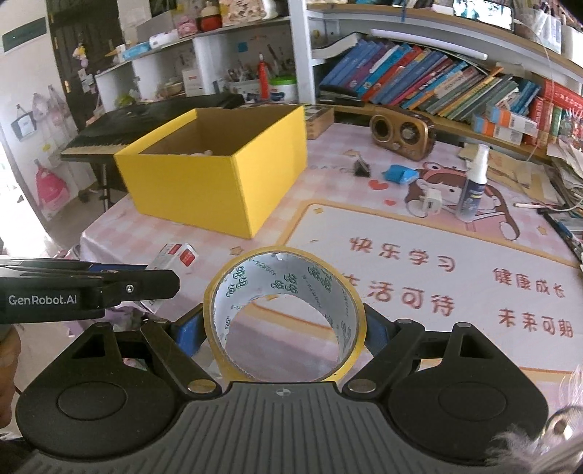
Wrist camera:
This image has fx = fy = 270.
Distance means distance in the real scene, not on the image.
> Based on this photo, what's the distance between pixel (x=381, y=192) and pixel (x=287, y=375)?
About 31.2 cm.
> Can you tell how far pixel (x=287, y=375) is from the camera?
About 22.1 cm.
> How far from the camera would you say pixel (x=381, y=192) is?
About 40.9 cm.
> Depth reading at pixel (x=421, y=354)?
About 7.7 cm.
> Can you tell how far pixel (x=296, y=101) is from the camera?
About 76.7 cm.
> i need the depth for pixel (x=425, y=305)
About 25.3 cm.
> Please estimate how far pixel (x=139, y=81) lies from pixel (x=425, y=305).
About 130.7 cm.
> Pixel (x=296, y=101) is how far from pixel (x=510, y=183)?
About 64.4 cm.
